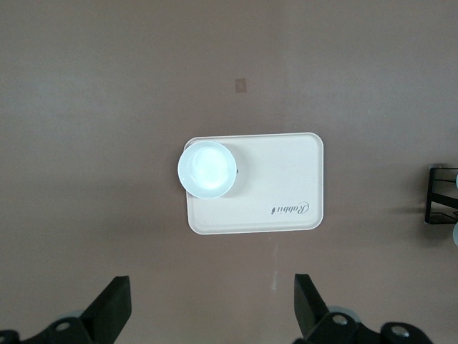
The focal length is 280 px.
In gripper coordinates, how is the white bowl located at 207,166 offset from the fingertips in cm? Use signs: + is right and down and forward.

-4.1, -4.2, +43.9

